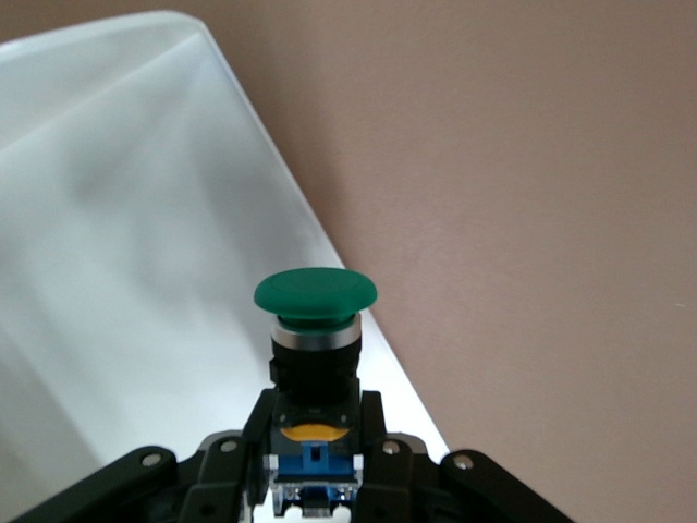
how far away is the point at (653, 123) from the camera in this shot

Around 10.3 inches

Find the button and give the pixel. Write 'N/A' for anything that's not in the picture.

(315, 324)

